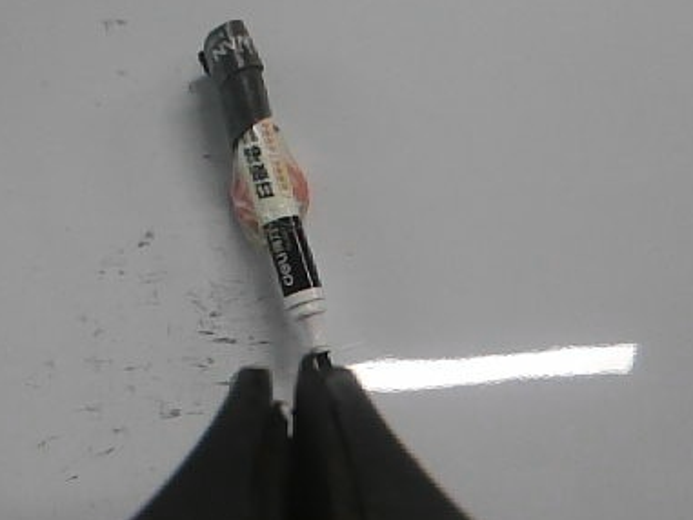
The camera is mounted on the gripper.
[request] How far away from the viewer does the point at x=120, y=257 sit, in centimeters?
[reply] approx. 34.3 centimeters
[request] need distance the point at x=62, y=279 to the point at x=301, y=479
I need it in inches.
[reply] approx. 9.8 inches
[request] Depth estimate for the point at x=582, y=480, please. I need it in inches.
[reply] approx. 13.3 inches
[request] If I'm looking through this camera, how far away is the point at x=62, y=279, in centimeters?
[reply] approx. 34.0 centimeters
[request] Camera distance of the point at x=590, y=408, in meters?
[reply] approx. 0.344 meters
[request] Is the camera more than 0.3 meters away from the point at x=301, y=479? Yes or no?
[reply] no
